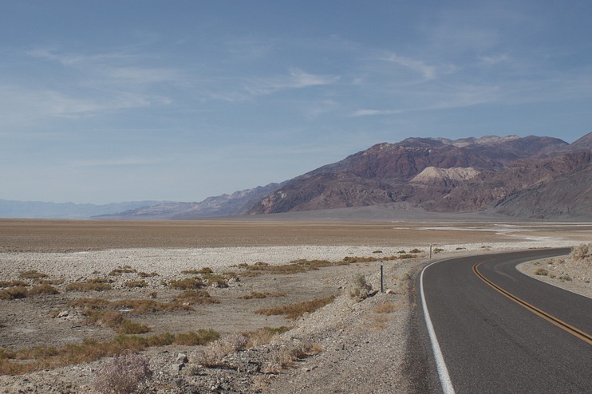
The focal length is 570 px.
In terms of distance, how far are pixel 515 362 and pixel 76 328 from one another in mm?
13779

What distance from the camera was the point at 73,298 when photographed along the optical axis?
25.1 meters

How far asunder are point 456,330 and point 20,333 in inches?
512

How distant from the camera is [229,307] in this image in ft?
80.5

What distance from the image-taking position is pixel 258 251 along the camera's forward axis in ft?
194

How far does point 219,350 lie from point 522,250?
5736 cm

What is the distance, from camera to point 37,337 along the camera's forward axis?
17.2 metres

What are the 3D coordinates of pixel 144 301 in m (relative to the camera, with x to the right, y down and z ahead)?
(-6.45, 4.45, 23.95)

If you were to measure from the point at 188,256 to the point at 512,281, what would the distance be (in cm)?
3037

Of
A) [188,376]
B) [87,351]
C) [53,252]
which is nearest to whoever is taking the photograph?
[188,376]

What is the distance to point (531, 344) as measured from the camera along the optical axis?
12.2 meters

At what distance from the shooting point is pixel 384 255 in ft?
185

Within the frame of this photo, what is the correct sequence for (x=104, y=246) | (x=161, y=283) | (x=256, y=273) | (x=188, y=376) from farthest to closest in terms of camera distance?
(x=104, y=246) → (x=256, y=273) → (x=161, y=283) → (x=188, y=376)

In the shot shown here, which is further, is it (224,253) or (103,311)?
(224,253)

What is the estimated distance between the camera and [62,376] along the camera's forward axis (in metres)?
10.3

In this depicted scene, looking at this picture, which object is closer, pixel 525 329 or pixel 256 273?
pixel 525 329

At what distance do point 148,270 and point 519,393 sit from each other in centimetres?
3224

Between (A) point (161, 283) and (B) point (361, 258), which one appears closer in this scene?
(A) point (161, 283)

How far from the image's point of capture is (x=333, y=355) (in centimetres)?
1235

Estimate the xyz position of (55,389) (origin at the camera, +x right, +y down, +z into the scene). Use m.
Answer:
(-3.97, 3.17, 9.22)

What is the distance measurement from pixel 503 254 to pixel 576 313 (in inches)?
1562

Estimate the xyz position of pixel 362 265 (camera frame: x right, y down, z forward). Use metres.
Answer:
(4.74, 5.04, 44.77)

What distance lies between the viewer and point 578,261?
36.7 metres
